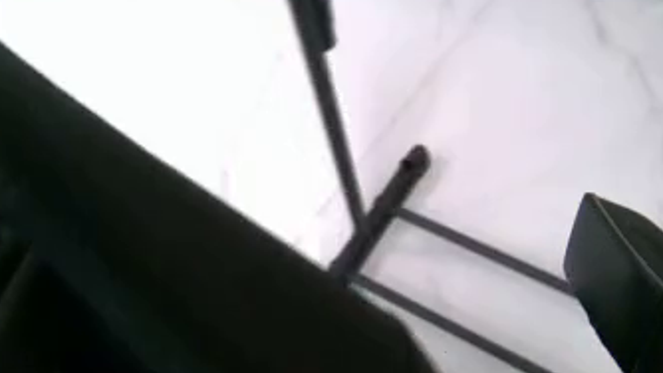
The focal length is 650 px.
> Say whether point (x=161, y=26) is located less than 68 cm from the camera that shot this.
No.
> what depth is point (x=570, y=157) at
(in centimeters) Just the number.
115.6
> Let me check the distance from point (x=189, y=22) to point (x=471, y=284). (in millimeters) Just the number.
903
